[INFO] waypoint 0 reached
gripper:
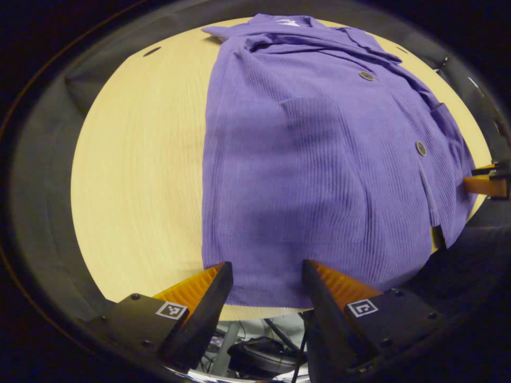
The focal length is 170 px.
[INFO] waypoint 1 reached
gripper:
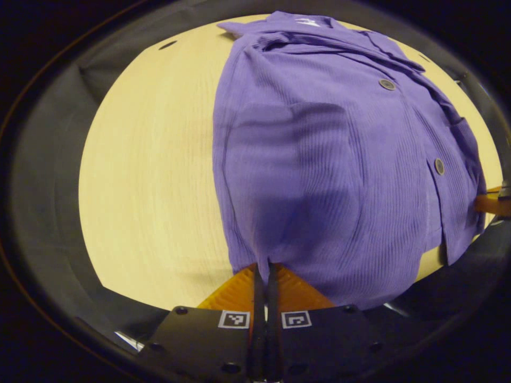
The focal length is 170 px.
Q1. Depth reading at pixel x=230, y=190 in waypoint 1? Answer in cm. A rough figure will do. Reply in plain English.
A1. It's 15 centimeters away.

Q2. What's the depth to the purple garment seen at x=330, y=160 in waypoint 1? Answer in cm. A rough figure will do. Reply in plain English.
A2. Roughly 13 centimeters from the viewpoint.

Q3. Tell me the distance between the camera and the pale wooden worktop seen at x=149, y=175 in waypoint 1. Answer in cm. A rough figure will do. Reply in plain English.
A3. The camera is 17 centimeters from the pale wooden worktop seen at x=149, y=175 in waypoint 1.

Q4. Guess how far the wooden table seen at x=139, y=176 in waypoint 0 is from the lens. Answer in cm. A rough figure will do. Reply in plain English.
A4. It's 16 centimeters away.

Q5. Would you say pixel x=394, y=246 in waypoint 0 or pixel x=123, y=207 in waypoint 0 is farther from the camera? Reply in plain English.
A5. Pixel x=123, y=207 in waypoint 0 is deeper.

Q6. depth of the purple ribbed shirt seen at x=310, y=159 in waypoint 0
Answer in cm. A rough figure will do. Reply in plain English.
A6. Looks like 14 centimeters.

